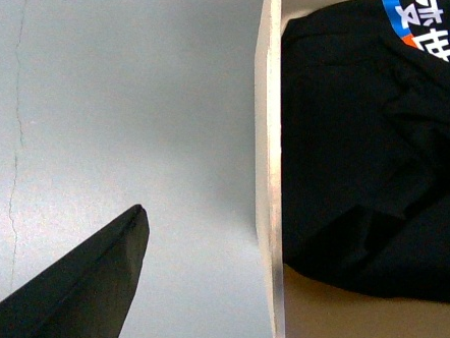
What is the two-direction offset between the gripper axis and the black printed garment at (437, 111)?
right: 0.118 m and down: 0.066 m
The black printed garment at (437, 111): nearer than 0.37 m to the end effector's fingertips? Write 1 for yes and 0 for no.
1
